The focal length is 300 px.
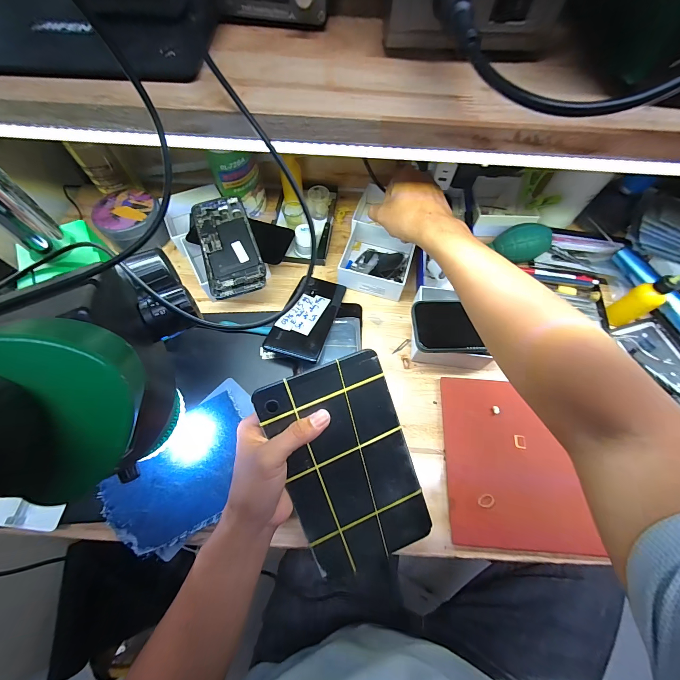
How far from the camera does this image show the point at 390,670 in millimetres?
264

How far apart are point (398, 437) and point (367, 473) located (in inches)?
1.83

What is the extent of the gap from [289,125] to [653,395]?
29.8 centimetres

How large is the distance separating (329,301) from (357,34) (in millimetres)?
285

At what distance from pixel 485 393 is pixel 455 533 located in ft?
0.566

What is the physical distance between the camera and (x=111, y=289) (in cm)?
18.0

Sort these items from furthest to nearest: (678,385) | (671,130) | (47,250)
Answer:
1. (678,385)
2. (47,250)
3. (671,130)

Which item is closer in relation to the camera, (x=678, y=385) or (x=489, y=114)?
(x=489, y=114)

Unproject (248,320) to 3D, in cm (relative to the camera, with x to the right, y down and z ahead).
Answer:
(-13.1, -2.9, 43.3)

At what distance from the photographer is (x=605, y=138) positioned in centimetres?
18.7

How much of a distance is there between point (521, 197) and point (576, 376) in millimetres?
447

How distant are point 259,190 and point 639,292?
592mm

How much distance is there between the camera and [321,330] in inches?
16.25

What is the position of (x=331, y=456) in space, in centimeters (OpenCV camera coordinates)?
(-0.9, 11.2, 29.1)

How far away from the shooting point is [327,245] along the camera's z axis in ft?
1.700

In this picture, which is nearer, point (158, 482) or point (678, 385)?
point (158, 482)

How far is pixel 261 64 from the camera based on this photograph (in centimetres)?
20.6

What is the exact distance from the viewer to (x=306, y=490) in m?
0.293

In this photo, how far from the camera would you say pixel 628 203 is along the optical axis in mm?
494

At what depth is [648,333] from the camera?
0.453m

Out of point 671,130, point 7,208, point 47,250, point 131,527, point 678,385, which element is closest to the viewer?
point 671,130

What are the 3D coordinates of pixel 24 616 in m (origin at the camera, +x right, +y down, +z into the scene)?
(-0.535, 0.468, 0.514)

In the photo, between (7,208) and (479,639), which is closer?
(7,208)
